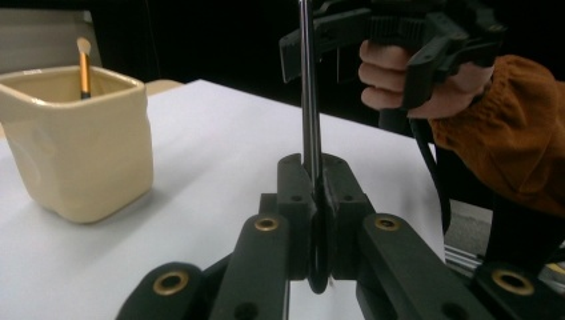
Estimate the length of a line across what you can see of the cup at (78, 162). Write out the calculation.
Real size ~ 13.6 cm
Opposite edges: (69, 67), (84, 221)
Size in the image = sqrt((84 - 69)**2 + (221 - 67)**2) = 155 px
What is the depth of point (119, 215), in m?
0.260
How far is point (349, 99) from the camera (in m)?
0.909
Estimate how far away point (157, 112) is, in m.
0.462
